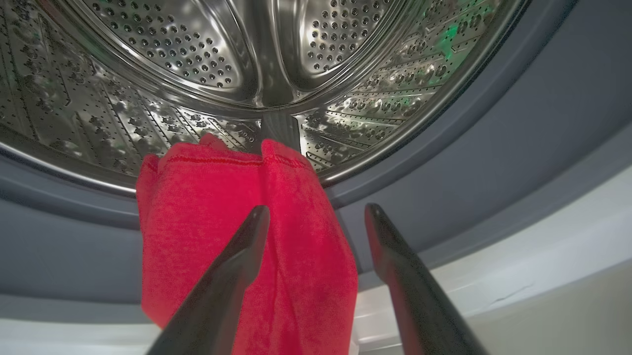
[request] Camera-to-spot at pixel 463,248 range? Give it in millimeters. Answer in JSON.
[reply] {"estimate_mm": 107}
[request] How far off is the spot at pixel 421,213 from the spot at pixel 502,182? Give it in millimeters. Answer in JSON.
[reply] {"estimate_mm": 39}
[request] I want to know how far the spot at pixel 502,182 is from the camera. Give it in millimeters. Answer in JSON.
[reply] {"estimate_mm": 92}
